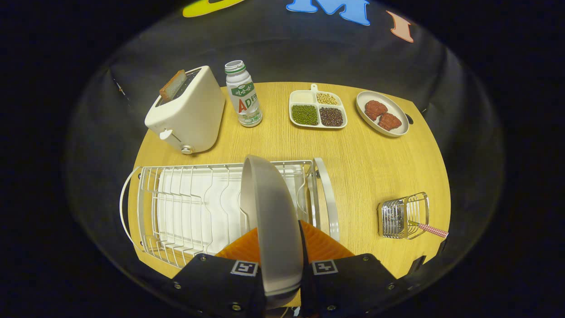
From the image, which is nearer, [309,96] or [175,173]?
[175,173]

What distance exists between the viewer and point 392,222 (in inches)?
8.29

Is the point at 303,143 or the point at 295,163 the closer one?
the point at 295,163

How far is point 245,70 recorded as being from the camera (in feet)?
0.729

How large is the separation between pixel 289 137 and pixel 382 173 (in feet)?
0.839

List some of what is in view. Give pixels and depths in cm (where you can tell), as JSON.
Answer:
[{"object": "basket", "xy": [403, 217], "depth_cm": 18.4}, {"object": "plate", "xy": [271, 214], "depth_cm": 8.5}, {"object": "dish rack", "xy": [192, 205], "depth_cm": 27.3}, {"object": "spoon", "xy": [430, 229]}, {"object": "tabletop", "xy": [369, 160], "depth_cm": 32.6}]

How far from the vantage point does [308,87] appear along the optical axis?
0.453 metres

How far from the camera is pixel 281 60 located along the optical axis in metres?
0.414

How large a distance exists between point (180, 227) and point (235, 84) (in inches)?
14.61

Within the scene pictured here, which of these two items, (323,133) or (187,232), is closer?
(187,232)

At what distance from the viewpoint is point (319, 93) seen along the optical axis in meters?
0.413

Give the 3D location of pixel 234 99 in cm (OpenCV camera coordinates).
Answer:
(-9.7, -13.8, 26.8)

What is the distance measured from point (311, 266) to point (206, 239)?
283 mm

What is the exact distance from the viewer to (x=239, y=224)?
0.838 ft

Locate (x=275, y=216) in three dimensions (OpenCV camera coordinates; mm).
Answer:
(-4, 40, 86)

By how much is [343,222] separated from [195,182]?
34.1cm

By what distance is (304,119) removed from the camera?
365 millimetres

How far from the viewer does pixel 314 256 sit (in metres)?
0.072
